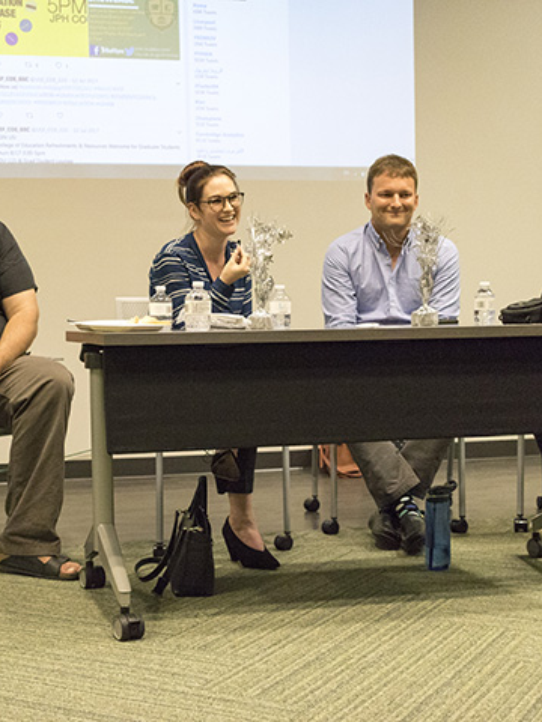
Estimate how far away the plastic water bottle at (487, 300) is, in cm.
247.3
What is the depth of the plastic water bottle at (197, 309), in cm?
241.0
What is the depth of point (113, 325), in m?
2.32
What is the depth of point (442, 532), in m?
2.67
